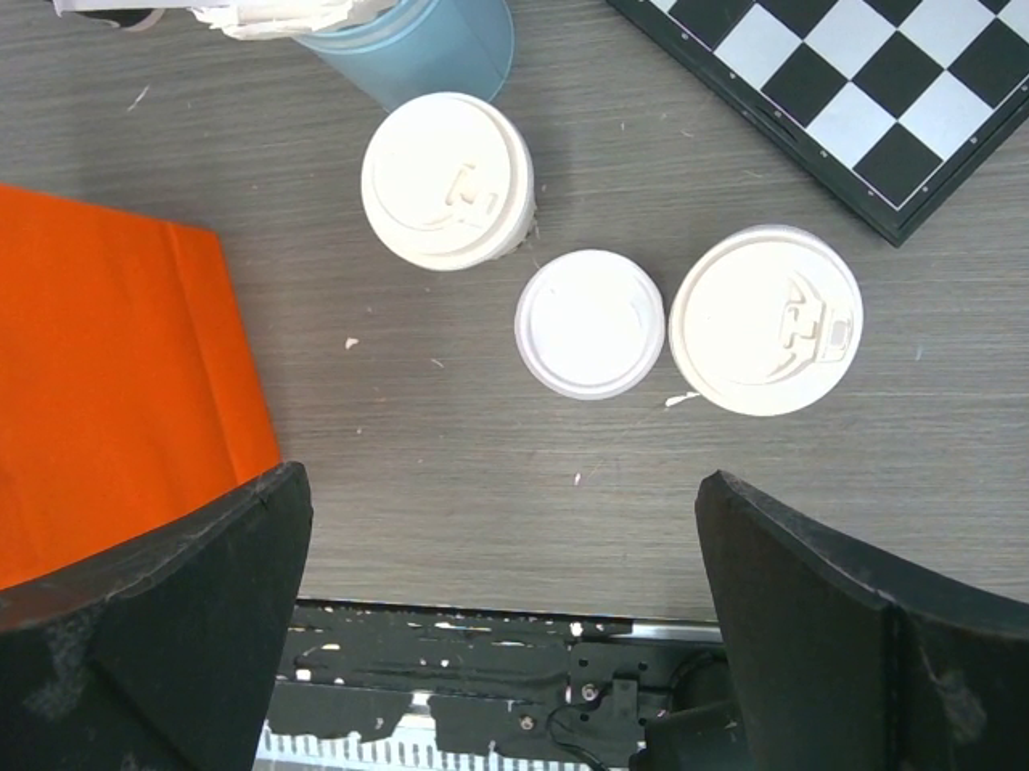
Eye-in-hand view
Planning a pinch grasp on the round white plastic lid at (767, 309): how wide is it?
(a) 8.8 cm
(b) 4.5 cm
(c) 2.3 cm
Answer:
a
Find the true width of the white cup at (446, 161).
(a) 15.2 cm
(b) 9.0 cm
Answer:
b
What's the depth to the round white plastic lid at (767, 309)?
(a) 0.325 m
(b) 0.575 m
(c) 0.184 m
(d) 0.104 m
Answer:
a
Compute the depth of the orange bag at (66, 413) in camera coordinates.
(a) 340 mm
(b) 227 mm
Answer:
a
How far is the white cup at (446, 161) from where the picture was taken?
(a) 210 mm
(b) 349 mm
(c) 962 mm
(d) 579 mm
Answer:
b
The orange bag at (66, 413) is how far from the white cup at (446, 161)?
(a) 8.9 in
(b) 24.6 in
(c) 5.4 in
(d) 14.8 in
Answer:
a
